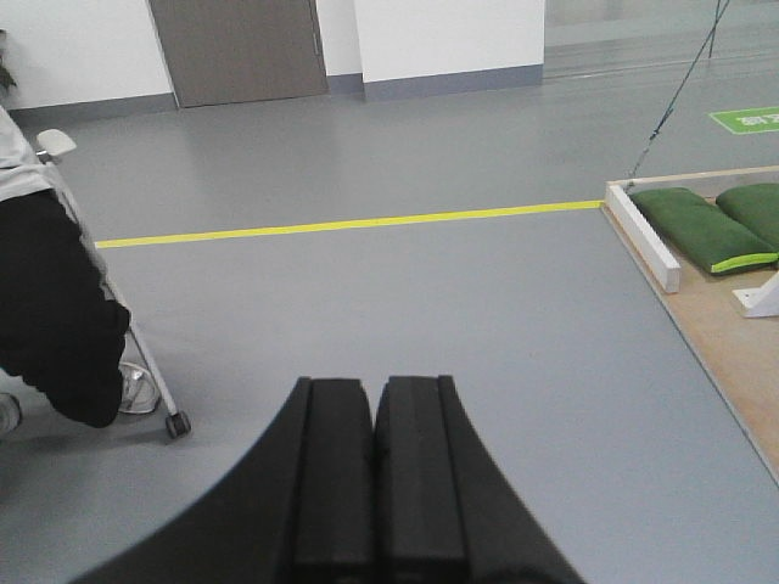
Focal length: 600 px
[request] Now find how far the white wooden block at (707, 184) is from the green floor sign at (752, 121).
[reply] approx 830 millimeters
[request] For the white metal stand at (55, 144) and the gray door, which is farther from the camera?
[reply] The farther one is the gray door.
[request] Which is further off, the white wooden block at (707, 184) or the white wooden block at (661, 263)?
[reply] The white wooden block at (707, 184) is the farther one.
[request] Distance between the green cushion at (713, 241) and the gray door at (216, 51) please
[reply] About 2885 millimeters apart.
